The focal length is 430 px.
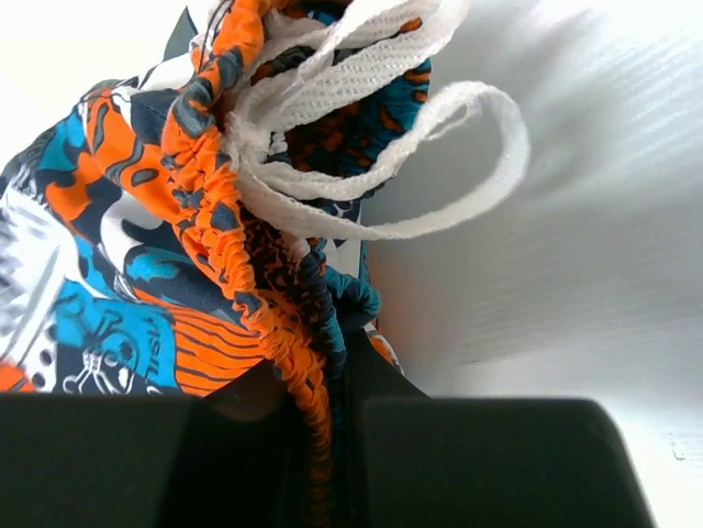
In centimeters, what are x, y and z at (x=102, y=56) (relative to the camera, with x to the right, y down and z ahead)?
(-15.3, -13.2, 26.2)

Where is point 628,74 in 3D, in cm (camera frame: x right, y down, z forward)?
(8.3, -5.9, 12.7)

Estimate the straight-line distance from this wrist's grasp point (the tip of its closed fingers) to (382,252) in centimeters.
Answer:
7.5

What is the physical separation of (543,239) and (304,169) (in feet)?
0.322

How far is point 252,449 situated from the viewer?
0.049 metres

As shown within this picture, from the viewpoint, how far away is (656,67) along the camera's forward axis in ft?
0.404

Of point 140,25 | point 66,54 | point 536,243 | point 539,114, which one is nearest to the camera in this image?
point 539,114

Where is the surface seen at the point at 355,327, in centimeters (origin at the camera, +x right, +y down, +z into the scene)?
(0.1, 1.6, 12.2)

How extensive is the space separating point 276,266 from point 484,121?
10.2 centimetres

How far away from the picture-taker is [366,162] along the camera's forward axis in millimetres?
127

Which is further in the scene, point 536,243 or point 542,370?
point 542,370

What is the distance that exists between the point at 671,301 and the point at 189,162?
16.5 cm

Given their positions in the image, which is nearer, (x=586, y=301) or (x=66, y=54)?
(x=586, y=301)

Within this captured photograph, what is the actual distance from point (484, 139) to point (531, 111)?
0.061 feet

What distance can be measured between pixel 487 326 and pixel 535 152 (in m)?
0.085

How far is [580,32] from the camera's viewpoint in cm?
12.9

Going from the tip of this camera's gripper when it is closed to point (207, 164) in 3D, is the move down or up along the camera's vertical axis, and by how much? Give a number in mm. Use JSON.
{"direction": "up", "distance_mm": 40}

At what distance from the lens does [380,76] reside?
102 mm

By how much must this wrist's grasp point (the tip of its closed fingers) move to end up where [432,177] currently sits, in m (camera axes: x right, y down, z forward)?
(0.040, -0.056, 0.031)

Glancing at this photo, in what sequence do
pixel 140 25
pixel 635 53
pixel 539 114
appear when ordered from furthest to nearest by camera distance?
pixel 140 25, pixel 539 114, pixel 635 53

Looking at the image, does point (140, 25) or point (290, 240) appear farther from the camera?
point (140, 25)

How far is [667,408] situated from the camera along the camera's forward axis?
0.174m

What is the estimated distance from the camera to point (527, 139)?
0.151m

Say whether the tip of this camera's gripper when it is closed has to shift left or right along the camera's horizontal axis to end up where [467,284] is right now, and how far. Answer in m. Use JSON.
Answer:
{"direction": "right", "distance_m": 0.060}

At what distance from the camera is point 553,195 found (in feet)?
0.516

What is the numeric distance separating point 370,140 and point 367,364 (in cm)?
6.6

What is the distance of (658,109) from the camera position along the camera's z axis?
128 millimetres
